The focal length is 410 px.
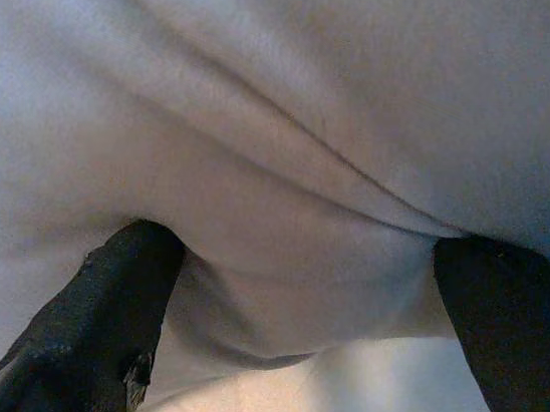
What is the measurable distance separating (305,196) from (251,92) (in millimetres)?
24

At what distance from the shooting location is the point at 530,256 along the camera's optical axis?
7.9 centimetres

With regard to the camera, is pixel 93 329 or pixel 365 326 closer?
pixel 93 329

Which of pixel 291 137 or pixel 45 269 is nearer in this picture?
pixel 291 137

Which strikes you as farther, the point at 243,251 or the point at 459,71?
the point at 243,251

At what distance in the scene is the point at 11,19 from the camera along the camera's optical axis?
69 mm

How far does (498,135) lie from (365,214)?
2.8 cm

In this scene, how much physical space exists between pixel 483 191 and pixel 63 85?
79mm

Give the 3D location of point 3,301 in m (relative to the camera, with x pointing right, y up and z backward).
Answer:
(-0.070, -0.024, -0.104)

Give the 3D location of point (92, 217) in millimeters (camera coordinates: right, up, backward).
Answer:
(-39, -2, -88)

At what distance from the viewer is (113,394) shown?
2.55 inches

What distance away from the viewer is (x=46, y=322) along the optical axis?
60mm

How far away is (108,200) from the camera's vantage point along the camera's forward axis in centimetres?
8.5

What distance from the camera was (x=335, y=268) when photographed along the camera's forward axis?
90mm

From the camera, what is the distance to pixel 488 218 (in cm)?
8.1

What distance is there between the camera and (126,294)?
7.0 centimetres

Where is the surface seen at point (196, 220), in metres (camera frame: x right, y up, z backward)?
(-0.016, -0.003, -0.085)

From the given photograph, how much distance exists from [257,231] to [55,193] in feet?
0.138

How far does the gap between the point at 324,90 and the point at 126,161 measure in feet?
0.130

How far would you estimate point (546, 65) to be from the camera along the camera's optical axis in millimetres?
62

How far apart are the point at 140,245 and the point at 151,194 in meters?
0.011
